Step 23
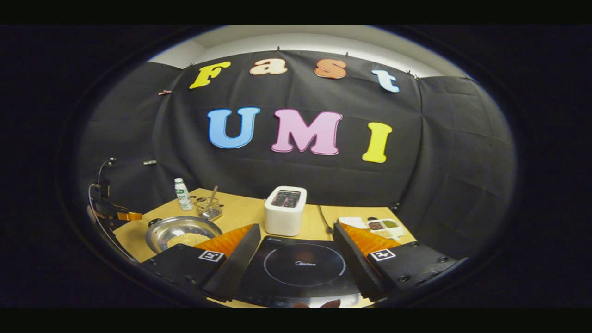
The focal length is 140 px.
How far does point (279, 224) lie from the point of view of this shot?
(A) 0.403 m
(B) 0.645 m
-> A
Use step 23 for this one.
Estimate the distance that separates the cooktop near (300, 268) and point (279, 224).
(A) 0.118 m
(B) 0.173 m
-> B
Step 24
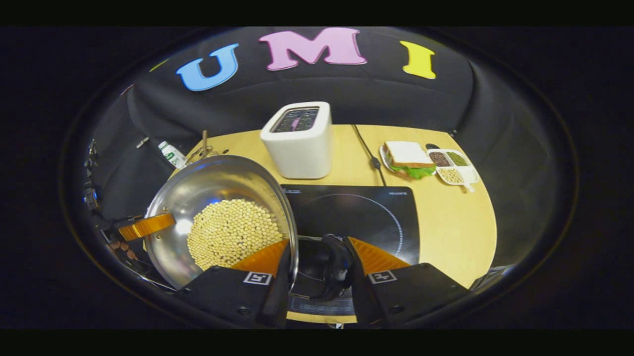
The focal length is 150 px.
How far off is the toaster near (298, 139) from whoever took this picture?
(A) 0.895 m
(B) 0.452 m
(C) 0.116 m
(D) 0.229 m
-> D
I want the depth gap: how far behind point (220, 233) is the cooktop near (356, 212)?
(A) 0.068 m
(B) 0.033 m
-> A
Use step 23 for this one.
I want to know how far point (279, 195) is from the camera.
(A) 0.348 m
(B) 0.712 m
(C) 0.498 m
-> C
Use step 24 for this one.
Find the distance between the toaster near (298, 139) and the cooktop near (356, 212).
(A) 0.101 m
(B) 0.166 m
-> B
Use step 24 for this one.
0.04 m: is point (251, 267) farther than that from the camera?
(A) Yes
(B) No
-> A
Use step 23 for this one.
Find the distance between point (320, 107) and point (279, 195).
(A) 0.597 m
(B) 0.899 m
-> A
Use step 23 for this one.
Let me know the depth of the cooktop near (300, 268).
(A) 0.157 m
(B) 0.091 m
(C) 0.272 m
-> C
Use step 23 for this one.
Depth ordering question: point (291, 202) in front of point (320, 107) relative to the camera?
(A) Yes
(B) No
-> A
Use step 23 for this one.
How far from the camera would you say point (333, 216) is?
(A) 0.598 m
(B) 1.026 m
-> A
